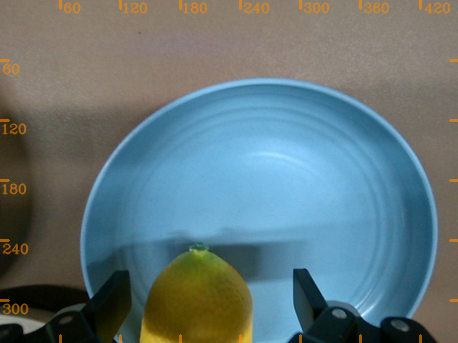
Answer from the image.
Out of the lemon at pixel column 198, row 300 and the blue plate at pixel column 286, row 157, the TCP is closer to the lemon.
